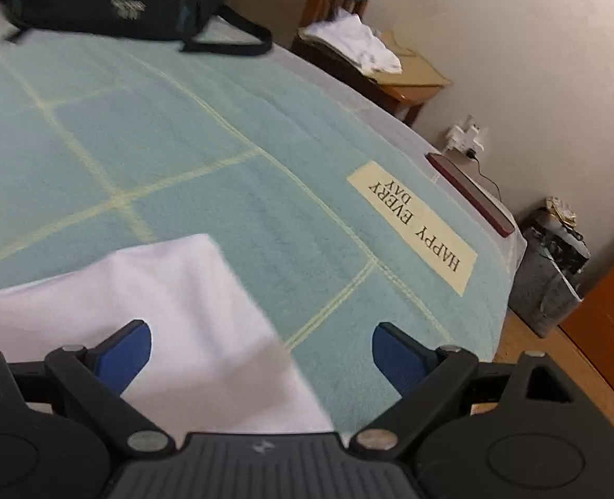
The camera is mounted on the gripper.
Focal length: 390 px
Depth of pixel (195, 365) from the viewer? A rough figure will do. Use a full sentence.
=> Measured from the camera, pixel (195, 365) is 18 centimetres away.
Compute the depth of pixel (374, 42) in camera coordinates. A rough figure will do. Use a full sentence.
=> In camera coordinates, pixel (374, 42) has a depth of 106 centimetres.
what is the distance from camera to pixel (168, 47) minus the distance to pixel (285, 180)
A rough figure will do. Use a full sentence.
=> From the viewpoint, pixel (168, 47) is farther than pixel (285, 180) by approximately 11 centimetres.
Is the camera more than 300 centimetres away from pixel (577, 350)? Answer yes or no.
=> No
What's the range from the camera to pixel (212, 226)? A rough figure will do. Use a full sentence.
=> By my estimate, pixel (212, 226) is 28 centimetres from the camera.
Distance between pixel (195, 365) and pixel (374, 42) please
A rough figure will do. Use a full sentence.
=> Measured point to point, pixel (195, 365) and pixel (374, 42) are 114 centimetres apart.
